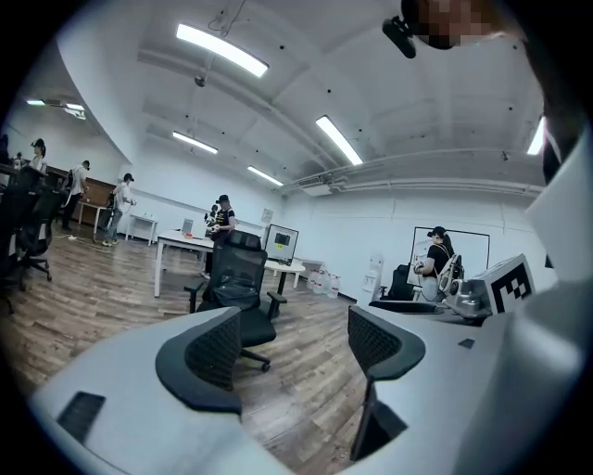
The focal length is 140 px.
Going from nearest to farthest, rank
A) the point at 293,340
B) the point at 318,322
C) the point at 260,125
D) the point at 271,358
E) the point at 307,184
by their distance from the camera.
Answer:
the point at 271,358 < the point at 293,340 < the point at 318,322 < the point at 260,125 < the point at 307,184

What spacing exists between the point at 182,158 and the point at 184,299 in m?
4.63

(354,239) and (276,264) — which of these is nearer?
(276,264)

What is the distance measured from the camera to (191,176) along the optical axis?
3807mm

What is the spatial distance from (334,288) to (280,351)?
2427 millimetres

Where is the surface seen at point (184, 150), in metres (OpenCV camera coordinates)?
(-3.784, -2.912, 3.475)

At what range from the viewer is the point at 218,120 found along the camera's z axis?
2.60m

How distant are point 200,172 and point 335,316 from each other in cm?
569.0

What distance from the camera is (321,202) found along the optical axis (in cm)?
473.3

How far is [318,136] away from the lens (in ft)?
9.57

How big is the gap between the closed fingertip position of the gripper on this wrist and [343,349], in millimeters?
1803

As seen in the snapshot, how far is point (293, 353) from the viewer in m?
1.15

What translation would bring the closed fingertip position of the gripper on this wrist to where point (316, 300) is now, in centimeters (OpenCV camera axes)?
(39.9, 130.6, 274.3)

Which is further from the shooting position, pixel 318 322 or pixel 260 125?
pixel 260 125

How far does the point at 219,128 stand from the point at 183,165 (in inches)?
73.48

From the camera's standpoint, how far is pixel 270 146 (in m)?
3.52

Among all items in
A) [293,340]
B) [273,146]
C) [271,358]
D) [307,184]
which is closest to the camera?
[271,358]

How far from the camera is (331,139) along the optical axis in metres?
2.90

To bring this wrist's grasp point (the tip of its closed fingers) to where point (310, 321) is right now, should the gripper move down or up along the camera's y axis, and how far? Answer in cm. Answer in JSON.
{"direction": "down", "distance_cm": 119.6}

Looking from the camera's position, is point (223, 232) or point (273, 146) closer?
point (223, 232)

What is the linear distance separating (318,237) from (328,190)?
1486mm

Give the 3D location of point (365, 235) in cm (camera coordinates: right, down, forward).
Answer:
(172.4, -5.5, 333.9)

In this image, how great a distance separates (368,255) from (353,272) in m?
0.56

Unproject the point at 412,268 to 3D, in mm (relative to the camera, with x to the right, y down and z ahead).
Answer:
(1788, 486, 1781)

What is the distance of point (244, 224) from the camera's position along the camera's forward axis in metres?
5.25

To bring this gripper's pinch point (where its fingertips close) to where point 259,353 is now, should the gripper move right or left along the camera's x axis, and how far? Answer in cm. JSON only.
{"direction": "left", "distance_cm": 35.4}

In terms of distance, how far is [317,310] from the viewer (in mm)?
2323
